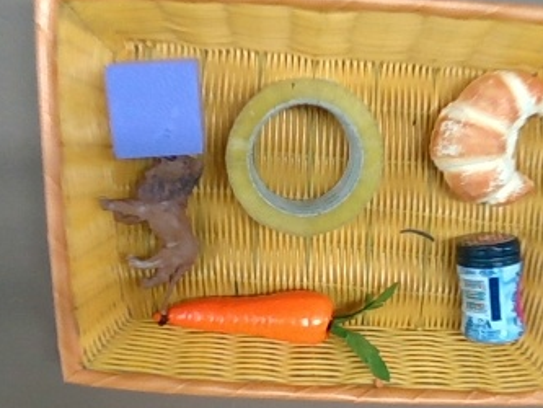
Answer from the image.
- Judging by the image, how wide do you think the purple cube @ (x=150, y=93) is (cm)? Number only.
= 6.0
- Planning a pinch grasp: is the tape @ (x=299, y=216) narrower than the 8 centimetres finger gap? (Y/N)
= N.
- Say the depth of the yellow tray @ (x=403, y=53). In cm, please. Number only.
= 46.3
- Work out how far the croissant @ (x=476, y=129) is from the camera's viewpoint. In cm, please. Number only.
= 44.3
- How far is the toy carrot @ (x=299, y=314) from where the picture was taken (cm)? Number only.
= 49.2
